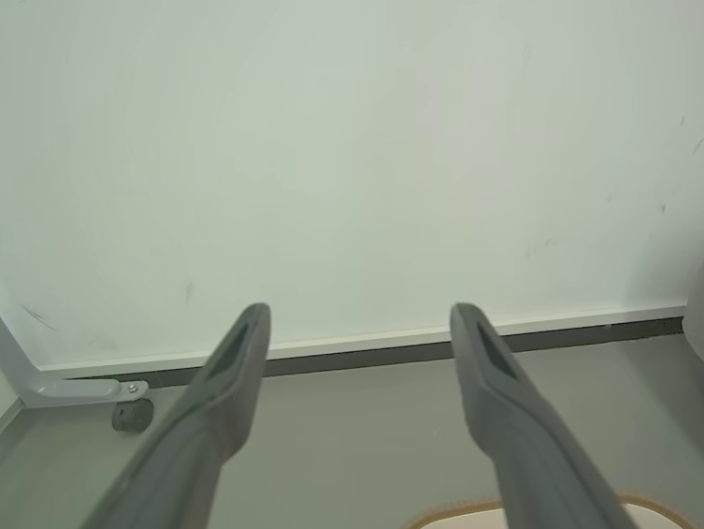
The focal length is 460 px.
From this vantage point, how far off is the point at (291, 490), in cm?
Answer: 60.7
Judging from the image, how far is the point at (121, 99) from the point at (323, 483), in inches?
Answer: 23.0
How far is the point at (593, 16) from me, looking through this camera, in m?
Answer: 0.575
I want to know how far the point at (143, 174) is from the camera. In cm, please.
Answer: 64.7
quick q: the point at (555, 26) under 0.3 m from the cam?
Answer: No.
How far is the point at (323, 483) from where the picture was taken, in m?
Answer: 0.610
